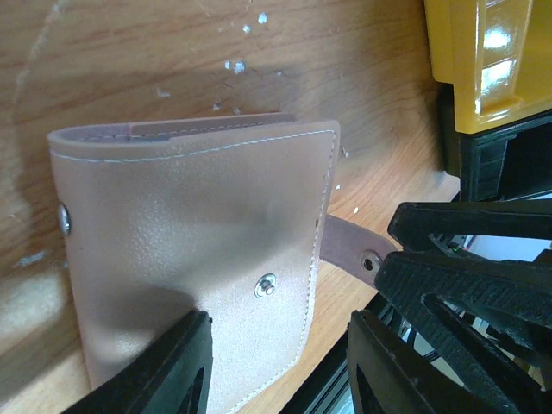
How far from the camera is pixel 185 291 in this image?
0.284 feet

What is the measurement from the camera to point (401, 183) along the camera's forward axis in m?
0.222

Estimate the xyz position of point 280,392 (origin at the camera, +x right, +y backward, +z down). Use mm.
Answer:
(4, -195, 107)

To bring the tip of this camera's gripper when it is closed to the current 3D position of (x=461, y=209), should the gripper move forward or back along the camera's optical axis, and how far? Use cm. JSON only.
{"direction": "forward", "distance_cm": 2.7}

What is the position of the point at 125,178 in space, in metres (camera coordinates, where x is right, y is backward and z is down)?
(-0.028, -0.065, -0.006)

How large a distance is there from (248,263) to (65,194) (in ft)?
0.171

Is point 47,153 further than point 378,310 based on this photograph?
No

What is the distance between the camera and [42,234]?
0.233ft

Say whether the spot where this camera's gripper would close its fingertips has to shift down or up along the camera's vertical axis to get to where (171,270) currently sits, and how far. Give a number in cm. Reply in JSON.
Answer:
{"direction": "up", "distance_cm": 2.0}

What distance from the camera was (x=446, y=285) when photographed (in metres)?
0.095

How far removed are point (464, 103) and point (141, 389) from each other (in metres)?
0.180

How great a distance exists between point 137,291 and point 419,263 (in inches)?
3.02

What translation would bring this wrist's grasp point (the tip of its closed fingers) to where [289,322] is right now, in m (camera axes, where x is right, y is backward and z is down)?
(0.005, -0.033, 0.009)

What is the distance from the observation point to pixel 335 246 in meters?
0.129

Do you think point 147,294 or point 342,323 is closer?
point 147,294

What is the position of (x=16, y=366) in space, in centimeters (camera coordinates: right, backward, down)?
(-5.9, -7.7, 3.6)

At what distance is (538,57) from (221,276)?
0.199 m

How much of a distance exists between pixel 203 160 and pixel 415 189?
0.692ft

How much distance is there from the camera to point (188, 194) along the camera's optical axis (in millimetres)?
76

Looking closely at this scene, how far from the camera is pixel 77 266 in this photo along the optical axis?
70 mm

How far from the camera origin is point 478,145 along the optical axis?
0.193m

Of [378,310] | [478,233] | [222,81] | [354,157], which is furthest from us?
[378,310]

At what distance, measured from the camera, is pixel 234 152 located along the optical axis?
8.0 cm

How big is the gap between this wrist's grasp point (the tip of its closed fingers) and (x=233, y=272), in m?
0.021

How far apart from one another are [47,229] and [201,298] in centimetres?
4.1

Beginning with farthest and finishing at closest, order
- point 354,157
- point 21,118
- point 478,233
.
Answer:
point 354,157 → point 478,233 → point 21,118

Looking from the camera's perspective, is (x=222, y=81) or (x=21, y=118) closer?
(x=21, y=118)
